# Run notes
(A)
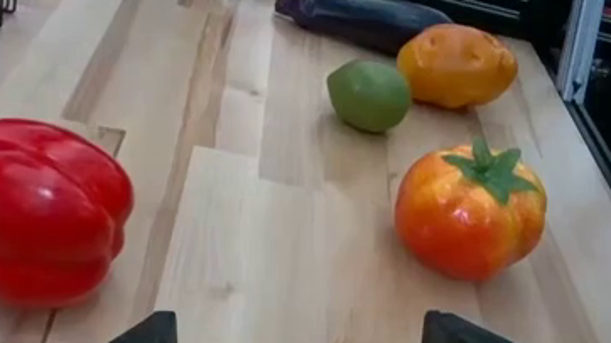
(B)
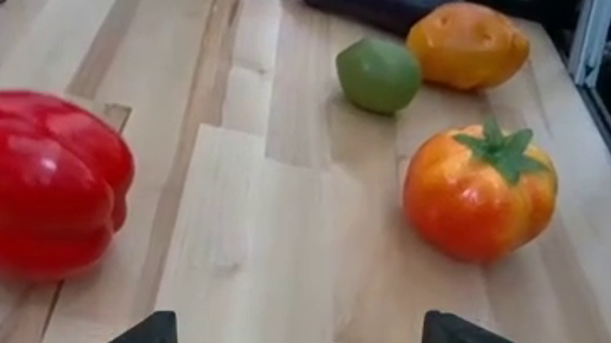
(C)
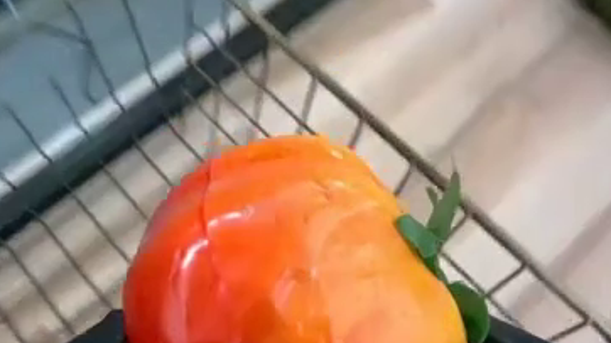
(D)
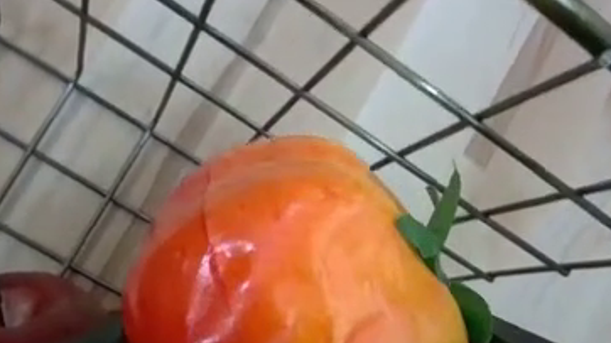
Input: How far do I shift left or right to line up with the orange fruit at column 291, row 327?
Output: left: 0.2 inches
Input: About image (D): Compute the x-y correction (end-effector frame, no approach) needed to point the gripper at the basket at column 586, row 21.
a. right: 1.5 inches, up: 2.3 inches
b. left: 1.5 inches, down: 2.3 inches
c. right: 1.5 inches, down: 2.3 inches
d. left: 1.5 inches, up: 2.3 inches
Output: a
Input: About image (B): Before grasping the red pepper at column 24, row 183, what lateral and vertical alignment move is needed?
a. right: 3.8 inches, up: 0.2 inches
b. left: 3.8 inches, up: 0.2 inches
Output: b
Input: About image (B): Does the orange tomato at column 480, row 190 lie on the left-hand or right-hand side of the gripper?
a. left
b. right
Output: b
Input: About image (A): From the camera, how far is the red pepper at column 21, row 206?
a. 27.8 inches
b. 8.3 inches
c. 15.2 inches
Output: b
